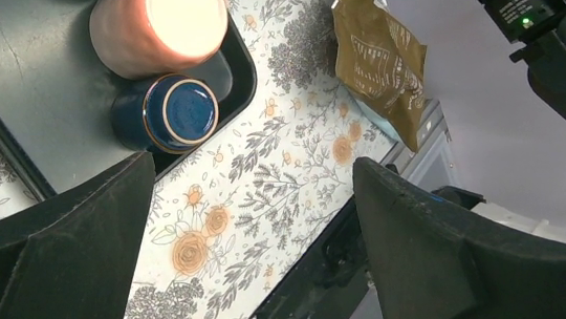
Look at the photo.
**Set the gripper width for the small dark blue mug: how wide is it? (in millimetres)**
58 millimetres.

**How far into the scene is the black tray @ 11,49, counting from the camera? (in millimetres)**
308 millimetres.

